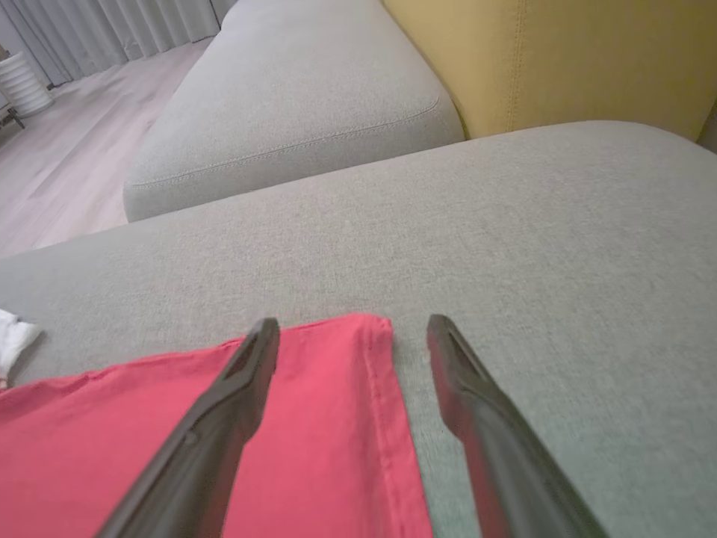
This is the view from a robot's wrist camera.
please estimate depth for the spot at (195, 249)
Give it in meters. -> 0.324
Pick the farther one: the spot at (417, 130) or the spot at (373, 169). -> spot at (417, 130)
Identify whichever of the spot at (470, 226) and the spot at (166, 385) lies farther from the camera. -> spot at (470, 226)
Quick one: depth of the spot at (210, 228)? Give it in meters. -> 0.352
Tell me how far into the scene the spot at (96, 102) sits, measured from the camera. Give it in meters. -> 2.458
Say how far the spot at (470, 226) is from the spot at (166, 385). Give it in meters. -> 0.235
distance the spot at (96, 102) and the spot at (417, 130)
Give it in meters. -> 2.798
